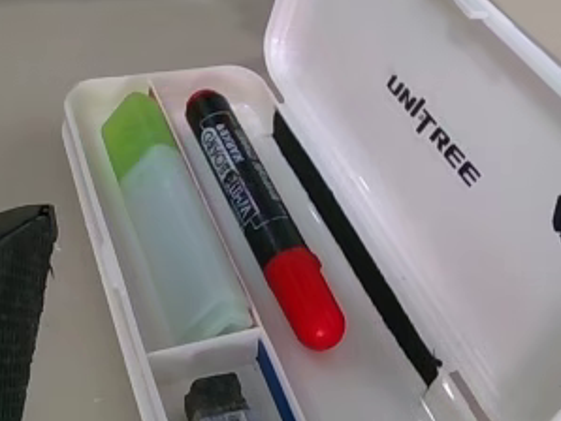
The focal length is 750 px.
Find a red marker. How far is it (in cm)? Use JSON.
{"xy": [290, 265], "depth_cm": 23.7}
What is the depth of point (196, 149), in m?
0.294
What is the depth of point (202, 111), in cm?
29.2
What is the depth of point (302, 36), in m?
0.309
